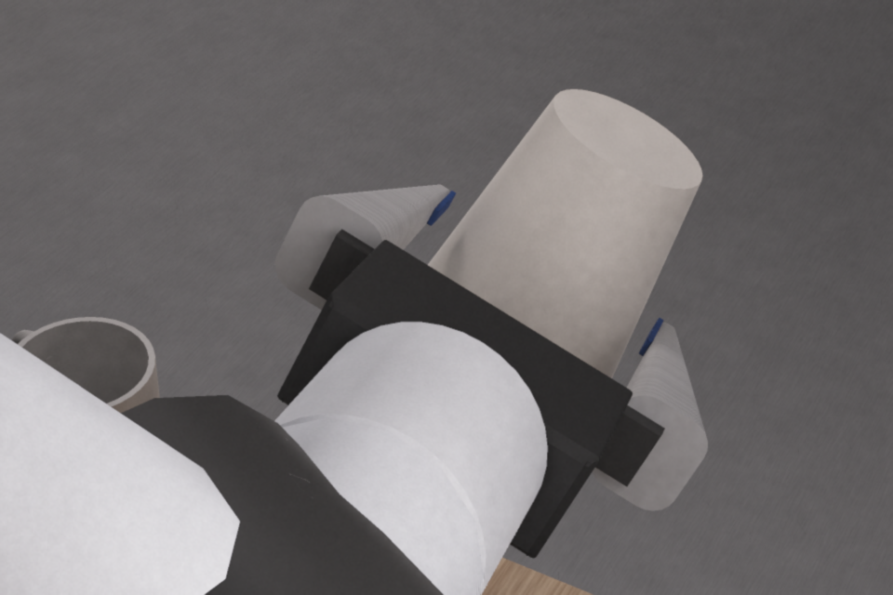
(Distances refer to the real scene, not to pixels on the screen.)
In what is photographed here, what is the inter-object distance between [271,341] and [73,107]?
0.668 metres

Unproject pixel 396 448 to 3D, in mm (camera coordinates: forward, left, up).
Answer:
(449, 13, -39)

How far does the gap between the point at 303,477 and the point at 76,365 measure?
1.543 feet

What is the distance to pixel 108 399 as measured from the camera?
2.859 feet

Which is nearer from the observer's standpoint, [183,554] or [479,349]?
[183,554]

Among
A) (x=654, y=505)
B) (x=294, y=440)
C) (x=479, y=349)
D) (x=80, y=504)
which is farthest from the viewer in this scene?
(x=654, y=505)

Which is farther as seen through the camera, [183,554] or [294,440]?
[294,440]

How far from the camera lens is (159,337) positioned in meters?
2.337

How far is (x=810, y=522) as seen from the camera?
2094mm

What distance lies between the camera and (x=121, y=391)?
0.866 m

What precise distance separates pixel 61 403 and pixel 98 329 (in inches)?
18.96

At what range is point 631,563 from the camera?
203.7 centimetres

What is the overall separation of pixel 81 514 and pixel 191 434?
0.053 meters

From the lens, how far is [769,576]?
2.026m

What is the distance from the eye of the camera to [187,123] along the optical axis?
274.1 centimetres

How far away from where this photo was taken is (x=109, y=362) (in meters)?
0.856

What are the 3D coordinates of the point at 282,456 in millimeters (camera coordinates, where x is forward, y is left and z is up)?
(414, 39, -38)

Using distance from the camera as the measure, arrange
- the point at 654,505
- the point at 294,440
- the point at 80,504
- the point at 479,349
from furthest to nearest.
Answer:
the point at 654,505, the point at 479,349, the point at 294,440, the point at 80,504

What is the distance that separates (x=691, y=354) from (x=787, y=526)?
1.059 feet

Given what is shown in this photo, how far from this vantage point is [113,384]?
2.836 feet

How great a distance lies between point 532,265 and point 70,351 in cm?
30.2

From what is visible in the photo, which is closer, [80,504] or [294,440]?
[80,504]

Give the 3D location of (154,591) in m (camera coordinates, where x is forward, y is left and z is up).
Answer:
(0.363, 0.060, -0.061)
